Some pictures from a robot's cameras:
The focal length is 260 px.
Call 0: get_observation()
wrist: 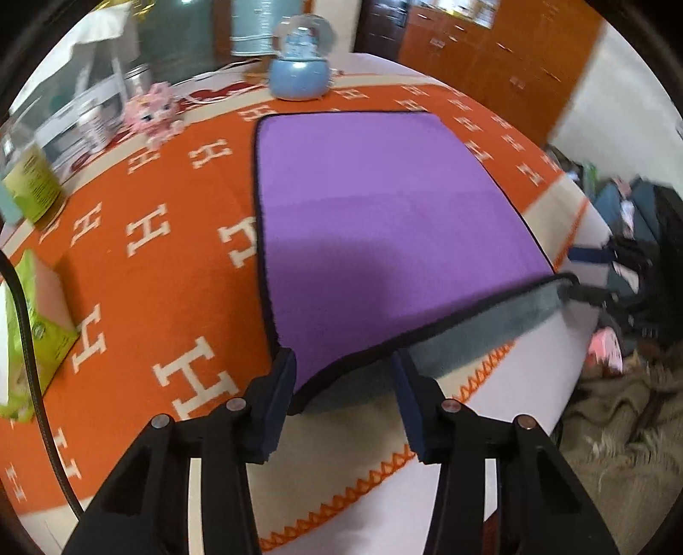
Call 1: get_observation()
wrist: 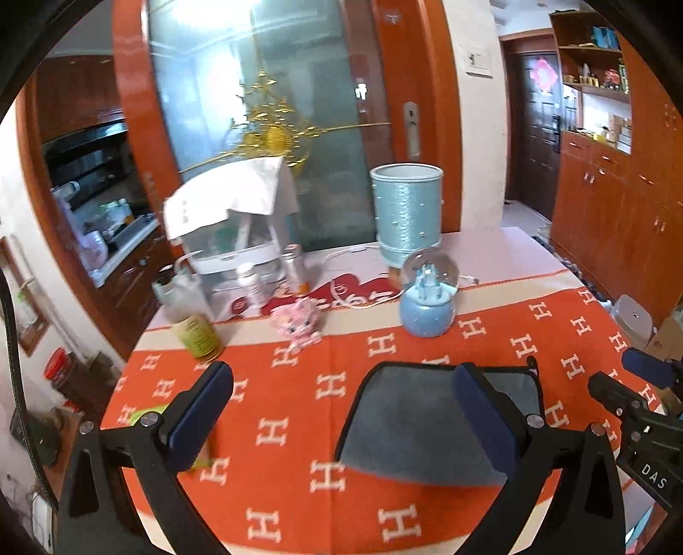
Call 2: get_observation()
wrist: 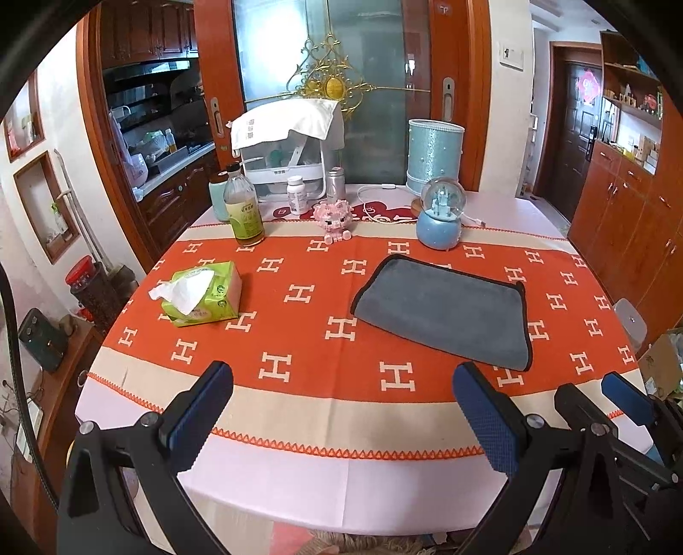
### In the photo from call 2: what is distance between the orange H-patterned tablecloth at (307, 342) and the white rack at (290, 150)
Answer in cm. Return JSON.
{"value_cm": 54.3}

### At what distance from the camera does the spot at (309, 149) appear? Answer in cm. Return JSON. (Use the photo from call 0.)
{"value_cm": 25.2}

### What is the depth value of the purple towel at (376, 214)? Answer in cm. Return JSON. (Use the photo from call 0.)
{"value_cm": 21.6}

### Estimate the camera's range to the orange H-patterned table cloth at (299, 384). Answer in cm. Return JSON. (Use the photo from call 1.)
{"value_cm": 40.8}

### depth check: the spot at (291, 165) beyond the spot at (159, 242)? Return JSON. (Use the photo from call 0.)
{"value": true}

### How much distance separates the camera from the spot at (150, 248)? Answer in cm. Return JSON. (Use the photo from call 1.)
{"value_cm": 142.2}

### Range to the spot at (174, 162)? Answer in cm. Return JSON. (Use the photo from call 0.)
{"value_cm": 23.7}

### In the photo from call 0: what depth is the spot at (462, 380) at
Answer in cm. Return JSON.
{"value_cm": 16.2}

